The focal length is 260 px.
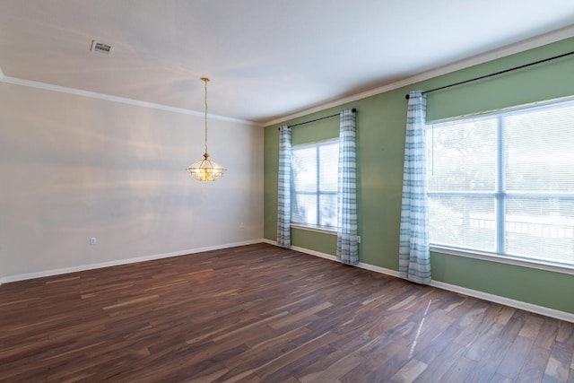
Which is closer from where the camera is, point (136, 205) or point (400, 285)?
point (400, 285)

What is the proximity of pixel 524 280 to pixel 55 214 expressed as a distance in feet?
21.0

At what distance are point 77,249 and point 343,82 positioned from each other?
16.4ft

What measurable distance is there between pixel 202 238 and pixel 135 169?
187cm

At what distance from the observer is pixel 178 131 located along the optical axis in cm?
530

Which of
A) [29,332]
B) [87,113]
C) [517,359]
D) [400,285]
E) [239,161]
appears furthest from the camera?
[239,161]

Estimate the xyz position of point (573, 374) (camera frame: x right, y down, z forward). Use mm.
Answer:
(2085, 1331, 1909)

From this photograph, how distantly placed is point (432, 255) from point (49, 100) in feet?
20.2

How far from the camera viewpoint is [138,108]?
4.82m

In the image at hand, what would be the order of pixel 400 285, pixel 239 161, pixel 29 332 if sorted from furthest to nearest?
pixel 239 161, pixel 400 285, pixel 29 332

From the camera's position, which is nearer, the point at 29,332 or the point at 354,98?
the point at 29,332

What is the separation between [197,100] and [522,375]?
211 inches

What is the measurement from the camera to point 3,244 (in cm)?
375

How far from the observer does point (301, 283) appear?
371 centimetres

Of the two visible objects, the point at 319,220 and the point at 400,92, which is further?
the point at 319,220

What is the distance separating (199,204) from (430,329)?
14.9 ft

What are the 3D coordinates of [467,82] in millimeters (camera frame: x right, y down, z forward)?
(2264, -1371, 3287)

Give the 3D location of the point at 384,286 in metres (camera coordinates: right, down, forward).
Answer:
(1.33, 1.30, 3.59)

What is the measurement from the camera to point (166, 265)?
15.1 ft

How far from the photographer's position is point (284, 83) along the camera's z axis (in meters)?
4.00

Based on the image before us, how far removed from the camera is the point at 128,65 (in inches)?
133

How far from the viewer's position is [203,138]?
5.61m

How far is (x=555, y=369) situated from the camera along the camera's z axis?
1.97 m
